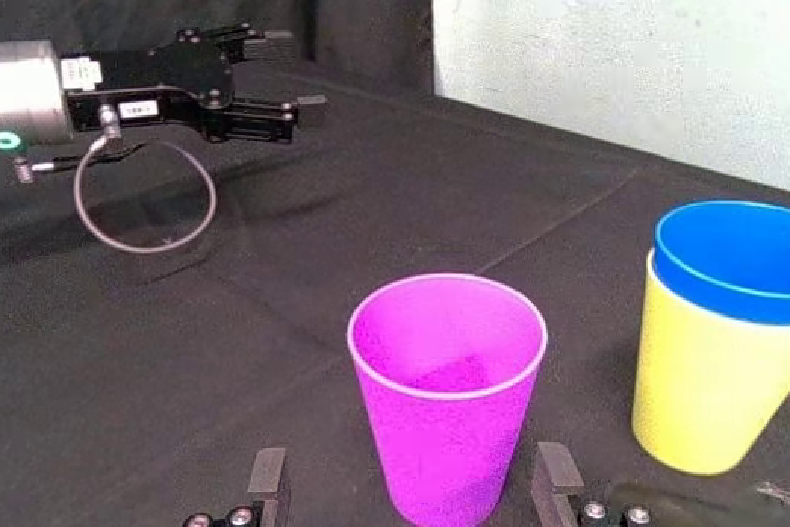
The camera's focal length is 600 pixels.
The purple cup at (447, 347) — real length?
92 millimeters
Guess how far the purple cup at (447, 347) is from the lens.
232 millimeters
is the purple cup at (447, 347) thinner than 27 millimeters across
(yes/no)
no
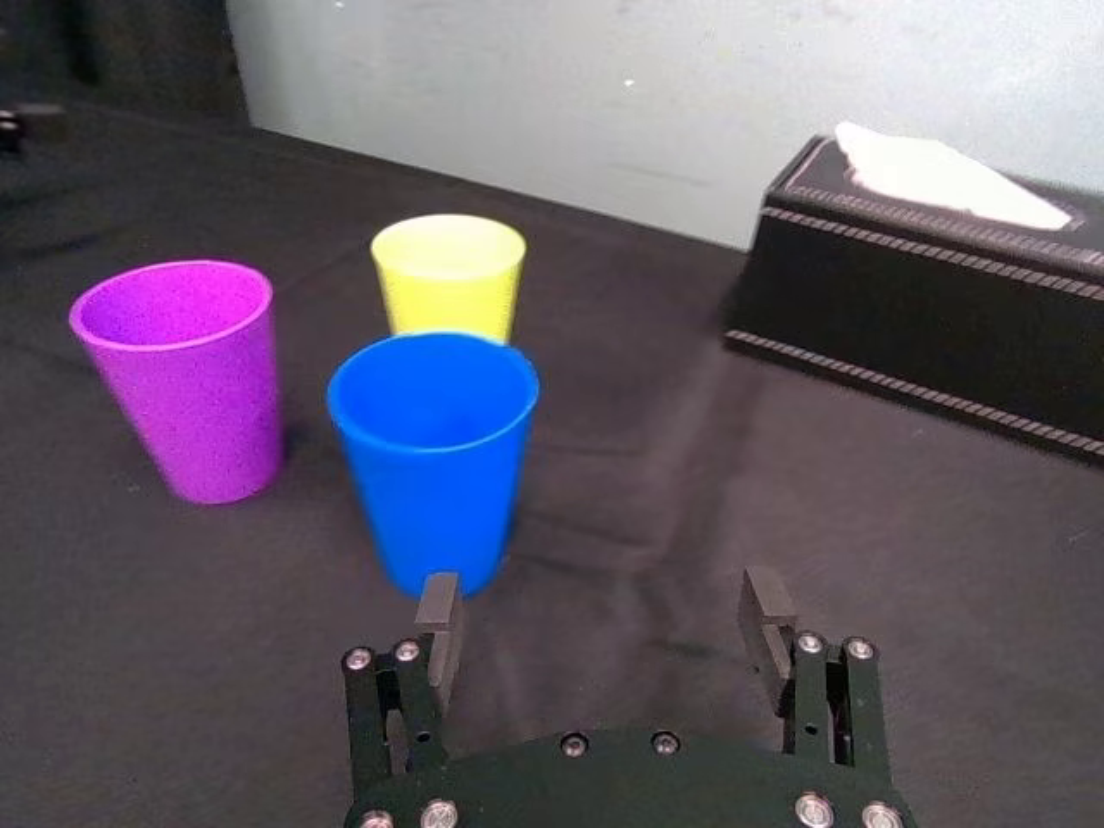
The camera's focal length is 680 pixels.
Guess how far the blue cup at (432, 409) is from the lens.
253 millimeters
